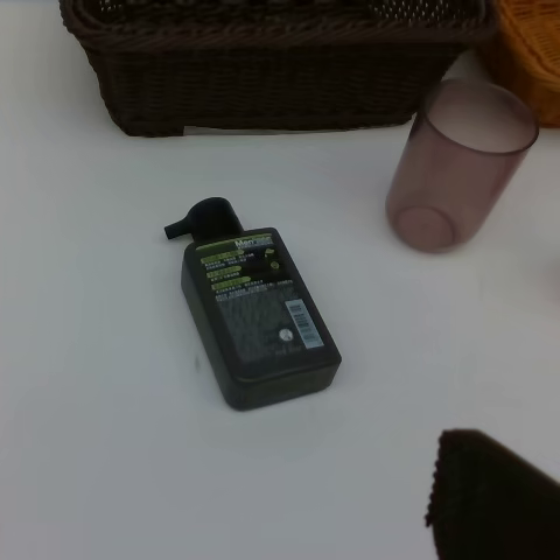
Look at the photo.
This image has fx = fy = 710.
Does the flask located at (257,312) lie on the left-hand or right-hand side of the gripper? Right
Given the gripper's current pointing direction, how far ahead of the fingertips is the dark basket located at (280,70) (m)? 0.399 m
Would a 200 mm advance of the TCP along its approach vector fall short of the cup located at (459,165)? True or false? True
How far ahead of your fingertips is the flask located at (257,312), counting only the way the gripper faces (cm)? 25.6 cm
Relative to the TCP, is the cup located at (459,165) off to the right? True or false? True
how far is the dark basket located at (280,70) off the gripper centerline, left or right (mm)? Right 59 mm
